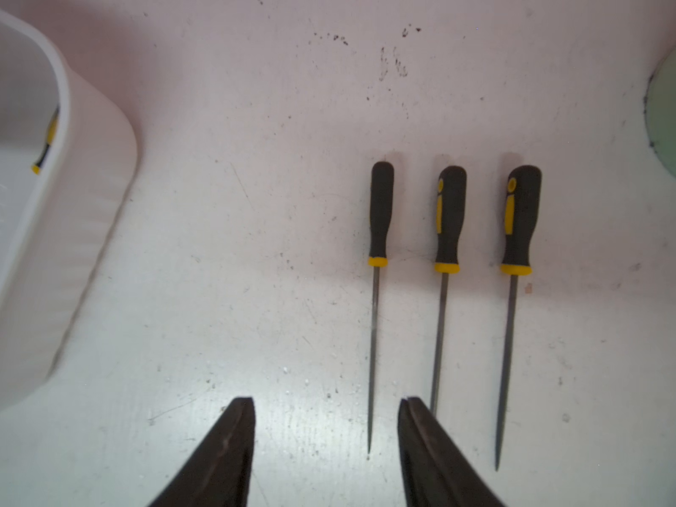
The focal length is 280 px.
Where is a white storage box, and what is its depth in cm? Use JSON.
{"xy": [25, 226], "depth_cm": 15.1}
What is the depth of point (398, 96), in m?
0.20
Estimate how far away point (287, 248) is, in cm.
19.9
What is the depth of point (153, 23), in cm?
21.4
